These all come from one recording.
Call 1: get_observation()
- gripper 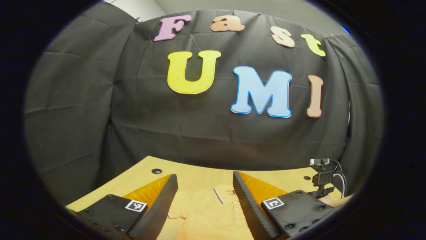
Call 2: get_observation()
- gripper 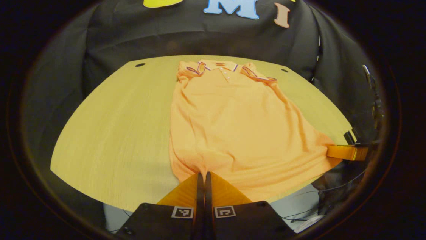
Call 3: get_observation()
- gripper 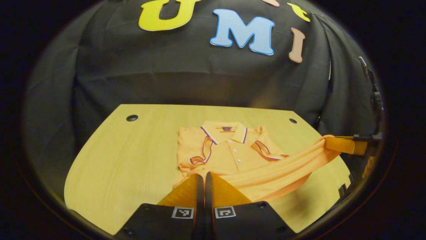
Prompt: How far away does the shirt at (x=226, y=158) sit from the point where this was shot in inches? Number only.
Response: 13.6

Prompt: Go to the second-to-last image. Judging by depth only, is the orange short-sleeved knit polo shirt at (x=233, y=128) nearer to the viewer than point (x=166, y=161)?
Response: no

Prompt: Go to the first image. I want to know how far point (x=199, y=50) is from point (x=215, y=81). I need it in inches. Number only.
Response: 12.2

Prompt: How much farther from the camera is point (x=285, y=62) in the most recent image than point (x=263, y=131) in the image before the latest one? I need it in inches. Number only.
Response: 13.9

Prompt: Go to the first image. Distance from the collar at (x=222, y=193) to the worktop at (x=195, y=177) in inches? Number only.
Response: 7.2

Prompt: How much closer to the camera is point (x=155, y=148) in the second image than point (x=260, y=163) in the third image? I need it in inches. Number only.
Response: 5.7

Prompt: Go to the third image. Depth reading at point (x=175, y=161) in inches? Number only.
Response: 12.2

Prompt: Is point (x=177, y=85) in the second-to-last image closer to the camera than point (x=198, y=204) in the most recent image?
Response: no

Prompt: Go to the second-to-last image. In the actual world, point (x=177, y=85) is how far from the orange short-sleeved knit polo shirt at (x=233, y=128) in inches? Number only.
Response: 8.8

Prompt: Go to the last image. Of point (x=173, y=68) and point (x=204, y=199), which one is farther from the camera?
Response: point (x=173, y=68)

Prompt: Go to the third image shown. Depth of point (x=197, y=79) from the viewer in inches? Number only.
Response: 24.9

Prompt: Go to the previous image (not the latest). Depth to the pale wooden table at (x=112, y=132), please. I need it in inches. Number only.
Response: 7.6

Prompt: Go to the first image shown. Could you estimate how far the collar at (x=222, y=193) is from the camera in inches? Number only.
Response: 18.3

